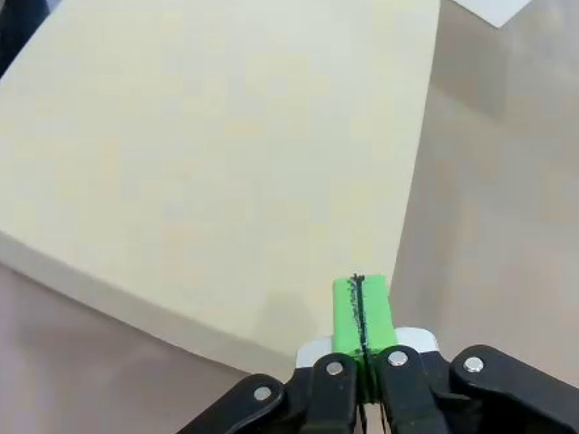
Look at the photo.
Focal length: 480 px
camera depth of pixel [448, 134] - 44.9 cm
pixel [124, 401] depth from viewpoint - 28.4 cm
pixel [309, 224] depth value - 22.7 cm
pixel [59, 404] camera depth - 26.9 cm
